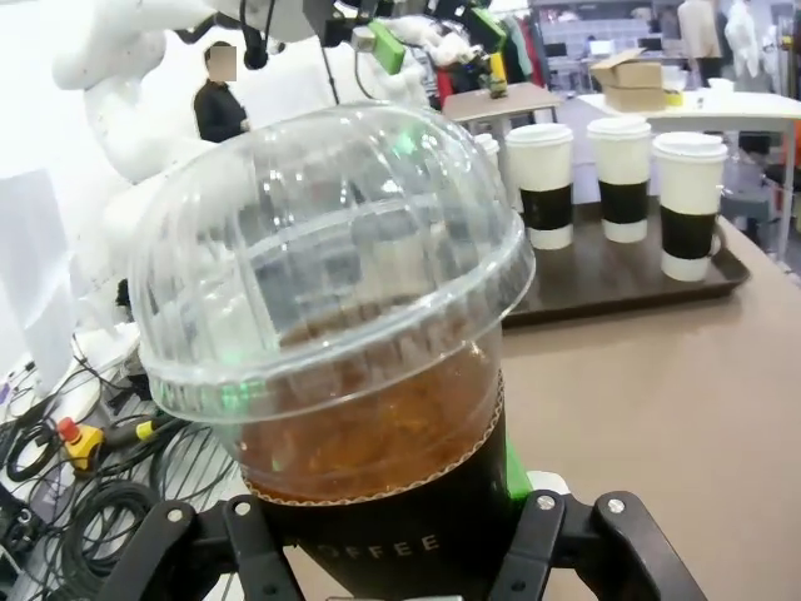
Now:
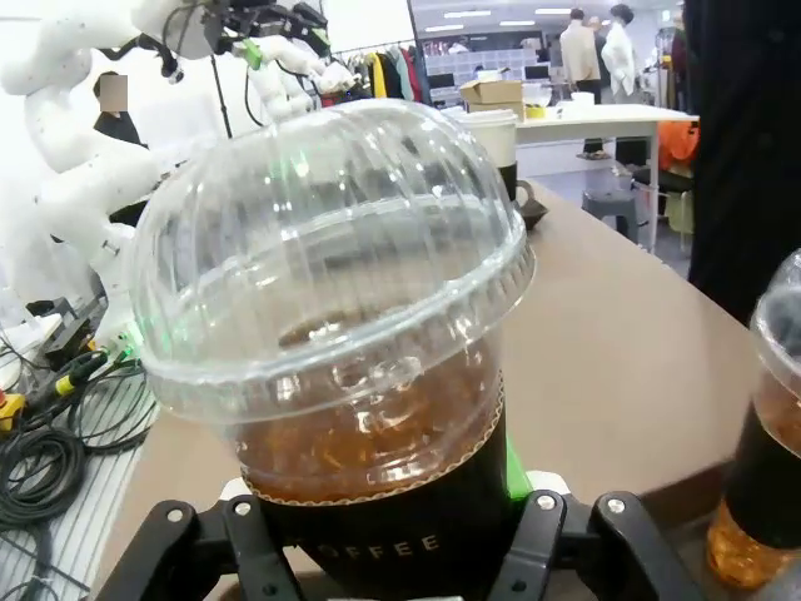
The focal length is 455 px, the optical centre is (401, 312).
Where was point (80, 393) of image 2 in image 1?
[164, 442]
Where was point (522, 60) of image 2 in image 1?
[634, 31]
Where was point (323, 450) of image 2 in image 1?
moved
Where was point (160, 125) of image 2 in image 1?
[262, 99]
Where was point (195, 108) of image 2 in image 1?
[303, 80]
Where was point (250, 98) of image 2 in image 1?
[361, 69]
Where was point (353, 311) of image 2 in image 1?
moved
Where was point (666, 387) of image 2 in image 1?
out of view
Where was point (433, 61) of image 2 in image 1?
[544, 30]
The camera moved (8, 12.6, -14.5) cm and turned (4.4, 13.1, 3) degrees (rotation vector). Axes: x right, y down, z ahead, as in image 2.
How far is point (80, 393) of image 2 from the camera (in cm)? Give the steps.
Match in image 1: (164, 442)
Lens distortion: too large to triangulate
Estimated depth ≈ 66.0 cm
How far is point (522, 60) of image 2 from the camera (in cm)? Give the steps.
Match in image 1: (634, 31)
Lens distortion: too large to triangulate
Estimated depth ≈ 499.5 cm
